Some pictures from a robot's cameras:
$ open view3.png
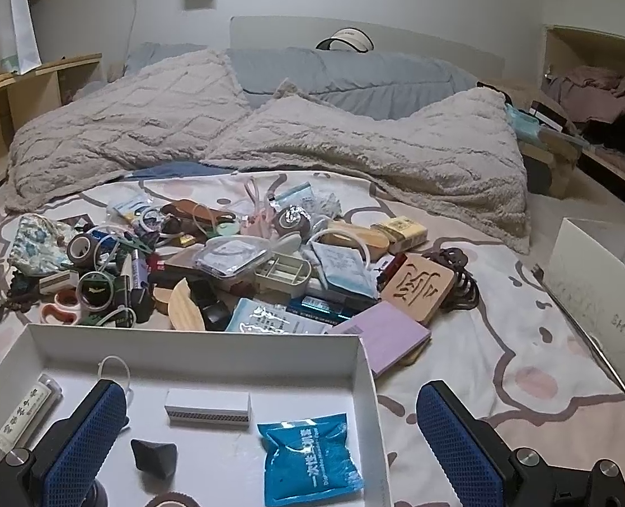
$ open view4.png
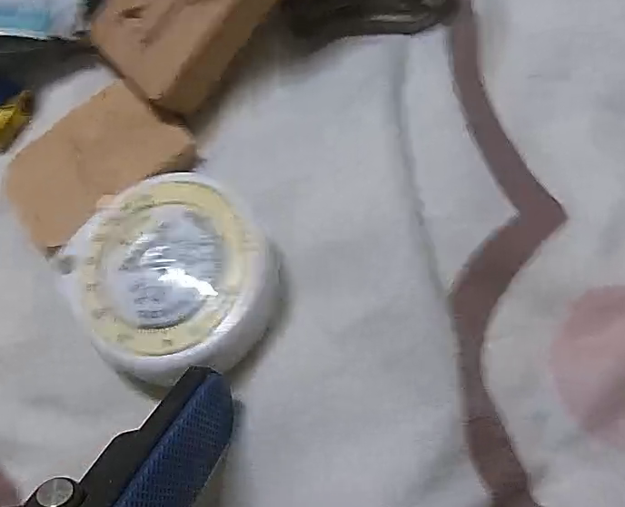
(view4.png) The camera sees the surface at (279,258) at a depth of 13.8 centimeters.
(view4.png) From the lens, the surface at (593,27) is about 16.3 centimeters away.
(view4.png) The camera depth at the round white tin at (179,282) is 13.0 centimeters.
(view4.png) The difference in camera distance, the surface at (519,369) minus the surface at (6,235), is -3.7 centimeters.
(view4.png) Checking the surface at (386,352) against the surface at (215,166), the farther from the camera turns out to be the surface at (215,166).
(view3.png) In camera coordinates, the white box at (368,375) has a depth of 23.1 centimeters.
